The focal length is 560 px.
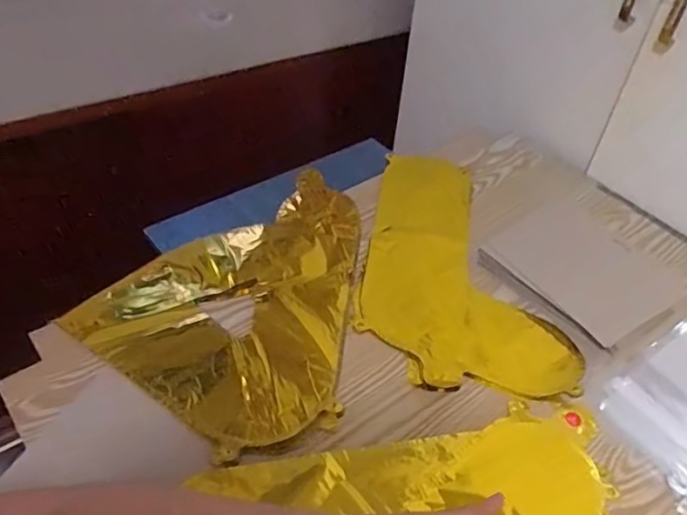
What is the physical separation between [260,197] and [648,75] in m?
0.57

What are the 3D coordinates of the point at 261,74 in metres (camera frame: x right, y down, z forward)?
(-0.167, -0.376, 1.156)

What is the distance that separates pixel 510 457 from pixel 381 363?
0.15 m

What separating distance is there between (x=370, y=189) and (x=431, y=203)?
9.0cm

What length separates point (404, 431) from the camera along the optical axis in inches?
21.16

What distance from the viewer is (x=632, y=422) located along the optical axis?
0.55 meters

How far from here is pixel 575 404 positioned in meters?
0.57

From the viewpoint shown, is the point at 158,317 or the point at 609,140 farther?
the point at 609,140

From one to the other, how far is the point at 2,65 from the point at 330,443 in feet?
2.95

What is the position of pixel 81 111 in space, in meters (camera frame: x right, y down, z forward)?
(-0.457, -0.255, 0.993)

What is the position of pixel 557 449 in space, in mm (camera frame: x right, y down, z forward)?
(203, 182, 528)

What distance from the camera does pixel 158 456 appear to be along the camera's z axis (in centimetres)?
50.4

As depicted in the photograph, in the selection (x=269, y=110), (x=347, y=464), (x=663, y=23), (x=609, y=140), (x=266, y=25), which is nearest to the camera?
(x=347, y=464)

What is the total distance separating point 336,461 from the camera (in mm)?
511

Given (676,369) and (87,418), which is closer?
(87,418)

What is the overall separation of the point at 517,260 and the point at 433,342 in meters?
0.18

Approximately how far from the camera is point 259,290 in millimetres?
645

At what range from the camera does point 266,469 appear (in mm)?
500

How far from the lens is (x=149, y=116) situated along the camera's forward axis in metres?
1.09

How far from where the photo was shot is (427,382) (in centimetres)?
57.4

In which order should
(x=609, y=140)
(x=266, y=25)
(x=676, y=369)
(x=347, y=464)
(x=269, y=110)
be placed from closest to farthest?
(x=347, y=464), (x=676, y=369), (x=609, y=140), (x=266, y=25), (x=269, y=110)

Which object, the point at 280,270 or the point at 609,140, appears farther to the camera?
the point at 609,140

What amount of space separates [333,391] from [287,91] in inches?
32.75
